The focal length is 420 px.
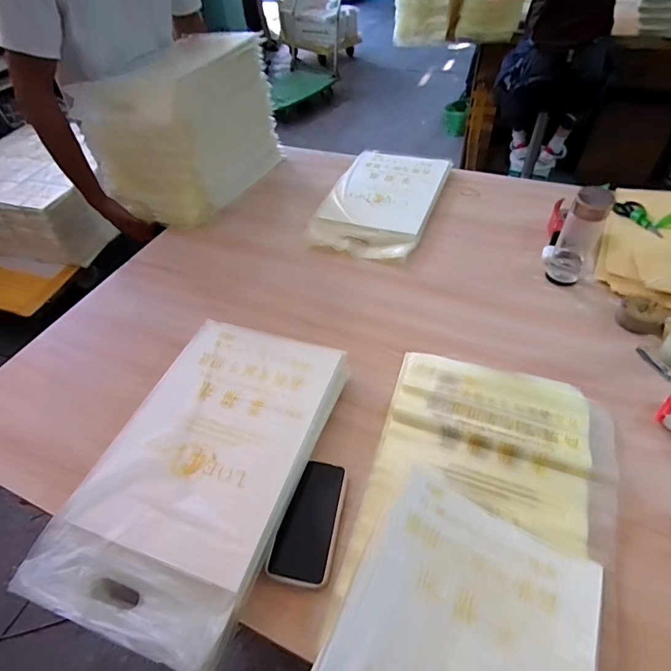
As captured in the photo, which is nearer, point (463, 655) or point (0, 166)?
point (463, 655)

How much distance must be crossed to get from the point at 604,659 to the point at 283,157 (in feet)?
4.299

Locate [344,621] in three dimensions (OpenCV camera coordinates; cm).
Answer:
(0.9, 29.9, 43.7)

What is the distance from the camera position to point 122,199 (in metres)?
1.116

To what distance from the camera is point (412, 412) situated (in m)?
0.677

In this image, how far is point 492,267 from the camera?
2.971 feet

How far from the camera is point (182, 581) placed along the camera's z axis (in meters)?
0.504

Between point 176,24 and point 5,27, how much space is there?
1.433 feet

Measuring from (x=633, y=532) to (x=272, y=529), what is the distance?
1.549 feet

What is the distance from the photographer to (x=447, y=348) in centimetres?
87.9

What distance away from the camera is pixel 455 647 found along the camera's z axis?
429 mm

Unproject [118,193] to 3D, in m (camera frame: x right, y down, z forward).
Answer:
(-0.572, -0.376, 1.103)

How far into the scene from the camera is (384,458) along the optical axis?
2.081ft

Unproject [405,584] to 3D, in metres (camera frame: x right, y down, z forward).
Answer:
(0.079, 0.283, 0.474)

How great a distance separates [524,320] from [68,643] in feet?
4.904

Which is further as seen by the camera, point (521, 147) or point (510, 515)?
point (521, 147)

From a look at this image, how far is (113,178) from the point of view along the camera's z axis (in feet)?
3.523

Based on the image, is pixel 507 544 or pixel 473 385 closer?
pixel 507 544

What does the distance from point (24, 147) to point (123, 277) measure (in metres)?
1.460

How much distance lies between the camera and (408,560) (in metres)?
0.495

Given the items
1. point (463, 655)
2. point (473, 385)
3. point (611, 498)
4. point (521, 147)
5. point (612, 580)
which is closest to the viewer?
point (463, 655)

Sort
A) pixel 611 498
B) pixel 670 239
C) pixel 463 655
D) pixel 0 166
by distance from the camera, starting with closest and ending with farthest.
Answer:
1. pixel 463 655
2. pixel 611 498
3. pixel 670 239
4. pixel 0 166

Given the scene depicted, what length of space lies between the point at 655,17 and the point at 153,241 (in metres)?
2.202
